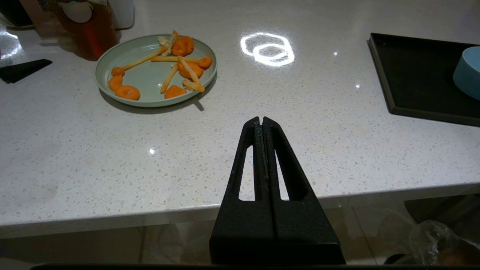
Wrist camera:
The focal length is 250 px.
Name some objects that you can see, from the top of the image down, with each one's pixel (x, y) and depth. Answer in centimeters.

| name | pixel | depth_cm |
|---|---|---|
| orange carrot slice | [189, 41] | 46.5 |
| orange carrot slice | [180, 47] | 45.5 |
| orange carrot slice | [205, 62] | 43.1 |
| orange carrot slice | [198, 71] | 42.3 |
| orange carrot slice | [116, 71] | 41.2 |
| black plastic part | [12, 74] | 40.6 |
| black tray | [415, 75] | 45.8 |
| light green plate | [148, 77] | 42.0 |
| orange carrot slice | [116, 81] | 39.5 |
| orange carrot slice | [174, 91] | 38.2 |
| orange carrot slice | [130, 92] | 37.8 |
| clear plastic bag | [432, 242] | 81.1 |

